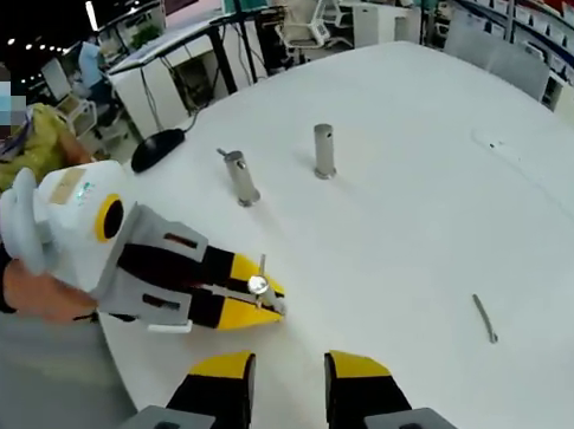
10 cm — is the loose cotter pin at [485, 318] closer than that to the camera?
No.
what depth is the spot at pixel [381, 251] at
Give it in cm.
22.3
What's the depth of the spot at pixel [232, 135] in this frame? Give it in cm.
38.7
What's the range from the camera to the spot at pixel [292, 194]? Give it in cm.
28.3
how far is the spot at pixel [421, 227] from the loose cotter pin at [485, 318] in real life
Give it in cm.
11.4
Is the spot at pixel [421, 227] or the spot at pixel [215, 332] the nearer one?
spot at pixel [215, 332]
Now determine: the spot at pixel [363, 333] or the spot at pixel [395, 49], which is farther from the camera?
spot at pixel [395, 49]
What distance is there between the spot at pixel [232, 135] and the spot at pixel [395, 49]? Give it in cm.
69.6
